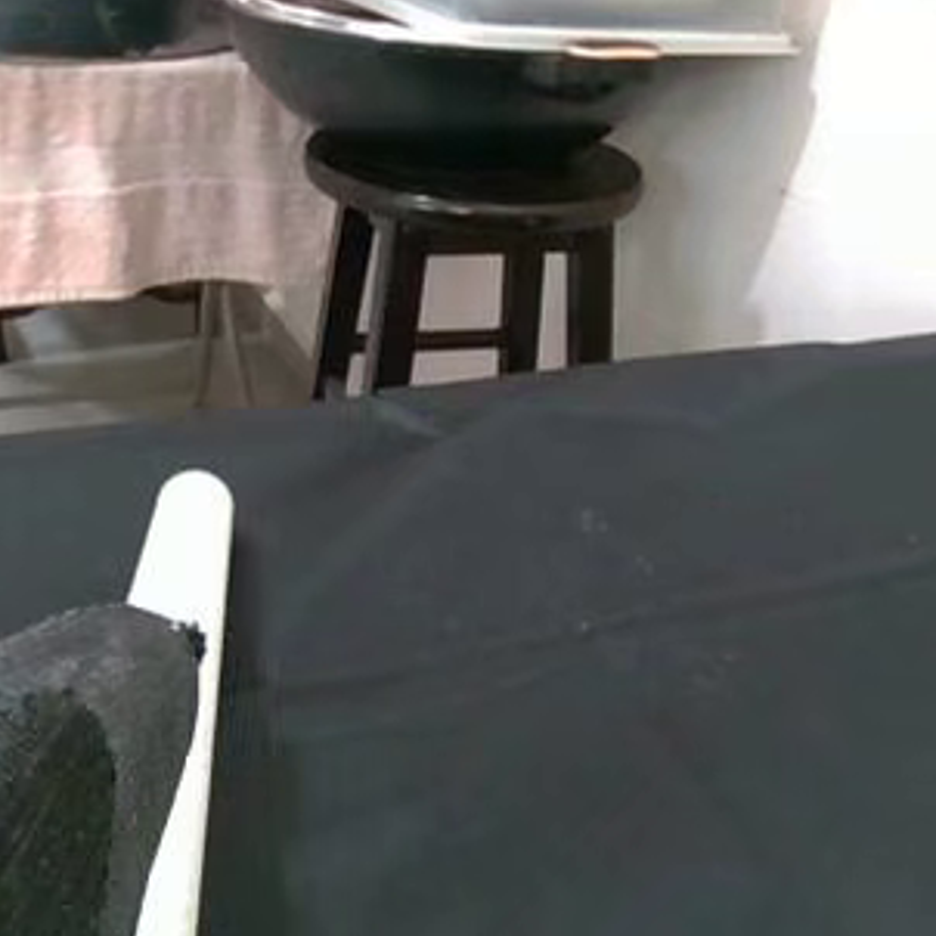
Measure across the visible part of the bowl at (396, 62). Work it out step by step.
Physical span: about 27.7 cm
Edge pixels: (227, 12), (612, 128)
Span in pixels = sqrt((612 - 227)^2 + (128 - 12)^2) = 402 px
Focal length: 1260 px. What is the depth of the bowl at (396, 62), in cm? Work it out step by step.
Depth = focal length * physical span / span in pixels = 1260 * 27.7 / 402 = 86.8 cm
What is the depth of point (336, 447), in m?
0.51
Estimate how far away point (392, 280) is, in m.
0.89
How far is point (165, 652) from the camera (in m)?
0.09
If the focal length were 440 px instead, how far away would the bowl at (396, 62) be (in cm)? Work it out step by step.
Depth = focal length * physical span / span in pixels = 440 * 27.7 / 402 = 30.3 cm
